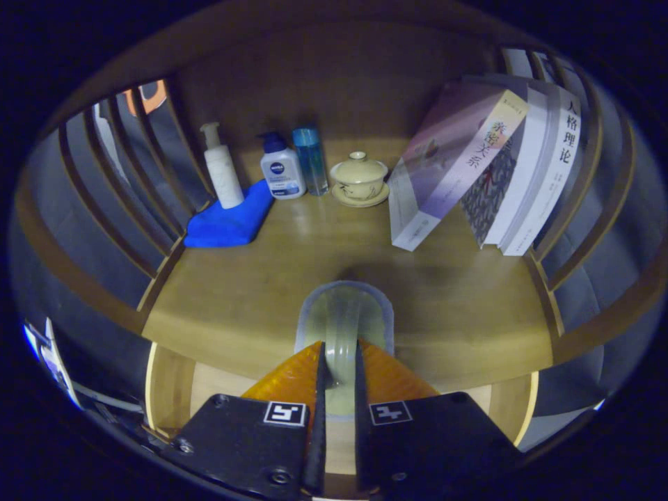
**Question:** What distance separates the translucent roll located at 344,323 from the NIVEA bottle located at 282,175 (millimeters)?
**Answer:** 288 millimeters

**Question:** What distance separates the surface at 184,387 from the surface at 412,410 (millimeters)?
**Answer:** 389 millimeters

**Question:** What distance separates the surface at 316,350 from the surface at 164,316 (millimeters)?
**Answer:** 255 millimeters

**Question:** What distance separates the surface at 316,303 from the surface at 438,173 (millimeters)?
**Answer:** 179 millimeters

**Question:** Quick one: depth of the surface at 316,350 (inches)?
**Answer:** 4.9 inches

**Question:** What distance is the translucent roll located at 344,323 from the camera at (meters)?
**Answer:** 0.132 meters

